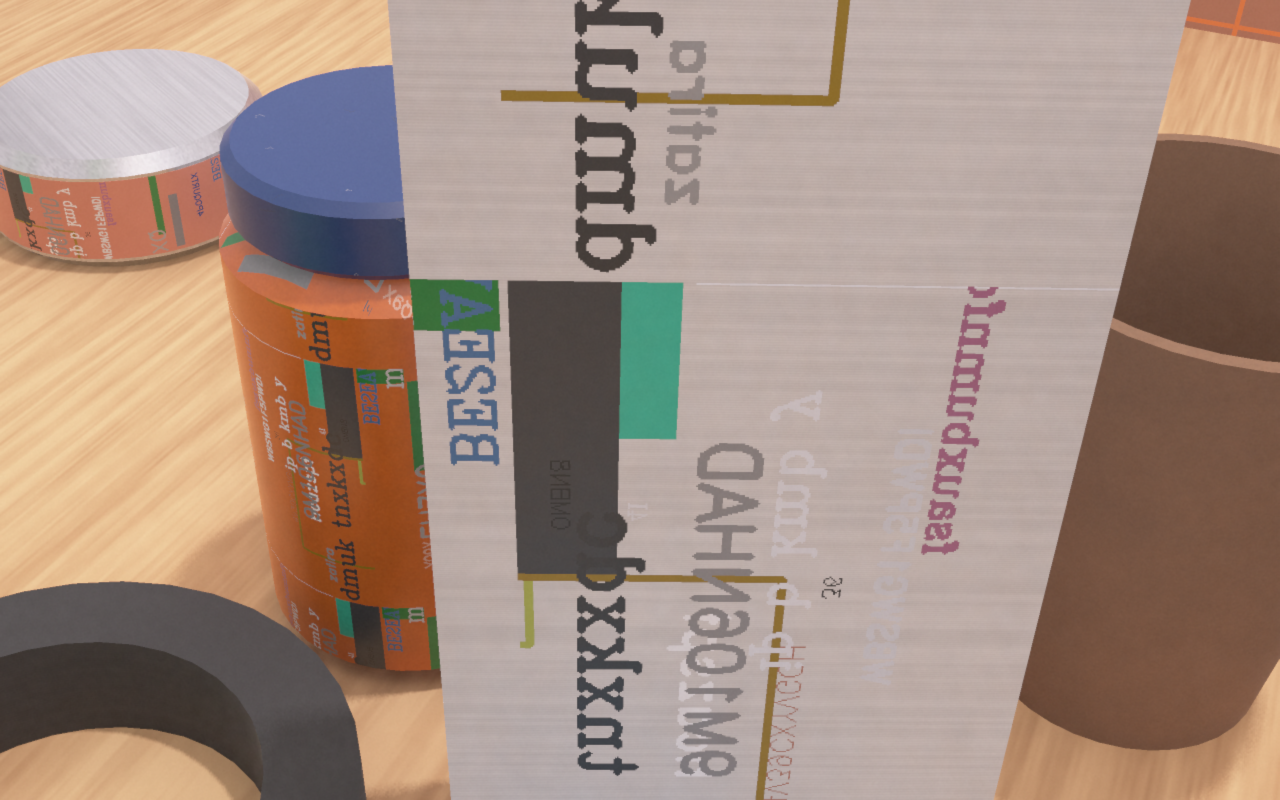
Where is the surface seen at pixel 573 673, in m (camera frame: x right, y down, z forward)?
(-0.008, 0.033, 0.180)

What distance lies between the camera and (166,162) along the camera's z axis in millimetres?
428

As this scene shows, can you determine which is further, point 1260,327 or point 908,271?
point 1260,327

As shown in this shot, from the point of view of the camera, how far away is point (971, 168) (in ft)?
0.463

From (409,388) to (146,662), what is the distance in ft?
0.258

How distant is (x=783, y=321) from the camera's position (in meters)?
0.151

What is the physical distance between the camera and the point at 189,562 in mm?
342

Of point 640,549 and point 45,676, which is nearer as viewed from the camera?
point 640,549

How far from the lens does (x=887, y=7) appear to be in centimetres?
13.2

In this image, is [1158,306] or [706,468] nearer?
[706,468]

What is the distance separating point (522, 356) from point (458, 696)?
0.167 feet

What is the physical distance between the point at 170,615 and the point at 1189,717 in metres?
0.201

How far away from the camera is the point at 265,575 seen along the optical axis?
13.35 inches

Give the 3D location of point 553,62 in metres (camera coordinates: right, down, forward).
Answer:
(-0.008, -0.030, 0.134)

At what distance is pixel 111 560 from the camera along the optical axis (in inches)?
13.46

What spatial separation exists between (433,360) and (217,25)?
48.2 centimetres

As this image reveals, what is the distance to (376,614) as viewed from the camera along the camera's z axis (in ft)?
0.983

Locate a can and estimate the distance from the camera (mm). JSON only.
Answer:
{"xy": [117, 155], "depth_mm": 425}
